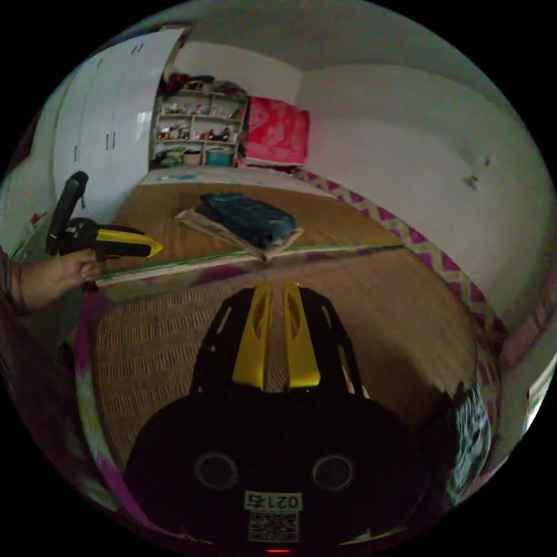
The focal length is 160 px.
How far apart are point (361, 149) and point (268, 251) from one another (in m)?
2.167

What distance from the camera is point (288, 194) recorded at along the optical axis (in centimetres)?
150.0

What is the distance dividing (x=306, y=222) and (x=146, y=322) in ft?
3.425

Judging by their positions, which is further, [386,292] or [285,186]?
[285,186]

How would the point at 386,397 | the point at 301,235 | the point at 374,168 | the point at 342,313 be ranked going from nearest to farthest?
the point at 386,397
the point at 342,313
the point at 301,235
the point at 374,168

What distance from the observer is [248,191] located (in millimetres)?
1297

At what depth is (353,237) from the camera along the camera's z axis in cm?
113.3

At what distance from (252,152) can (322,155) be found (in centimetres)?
110.2

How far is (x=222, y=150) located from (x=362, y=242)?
2654 mm

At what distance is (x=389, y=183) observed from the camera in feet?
4.865

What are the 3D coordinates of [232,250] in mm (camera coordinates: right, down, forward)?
(-190, -134, 666)

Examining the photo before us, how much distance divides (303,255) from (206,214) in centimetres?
54.1

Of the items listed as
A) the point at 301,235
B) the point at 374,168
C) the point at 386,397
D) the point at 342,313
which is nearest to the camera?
the point at 386,397

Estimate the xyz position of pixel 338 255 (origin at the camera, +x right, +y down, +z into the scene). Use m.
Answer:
(0.336, -0.156, 0.877)

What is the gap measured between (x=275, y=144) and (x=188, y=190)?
1878 mm

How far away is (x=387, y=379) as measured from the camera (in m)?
0.424

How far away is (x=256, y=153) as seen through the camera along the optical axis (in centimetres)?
208.5

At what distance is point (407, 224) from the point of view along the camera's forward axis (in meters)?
1.478

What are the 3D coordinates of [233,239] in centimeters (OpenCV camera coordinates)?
(-19.4, -18.5, 68.1)

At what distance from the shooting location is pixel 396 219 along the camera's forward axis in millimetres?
1572

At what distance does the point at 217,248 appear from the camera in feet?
2.157

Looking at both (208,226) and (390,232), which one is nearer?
(208,226)

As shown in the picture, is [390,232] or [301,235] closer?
[301,235]
